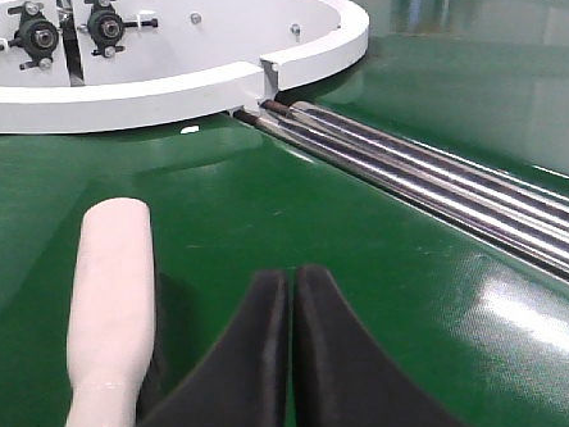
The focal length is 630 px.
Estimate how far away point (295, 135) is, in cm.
60.1
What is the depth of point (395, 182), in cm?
51.0
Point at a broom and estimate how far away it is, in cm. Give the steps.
Position in the image: (110, 312)
Edges: (67, 338), (154, 349)
Span in the image = √((154 − 67)² + (349 − 338)²) = 88 px
Physical span ≈ 3.8 cm
Depth = focal length × physical span / span in the image = 630 × 3.8 / 88 = 27.2 cm
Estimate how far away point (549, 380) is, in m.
0.316
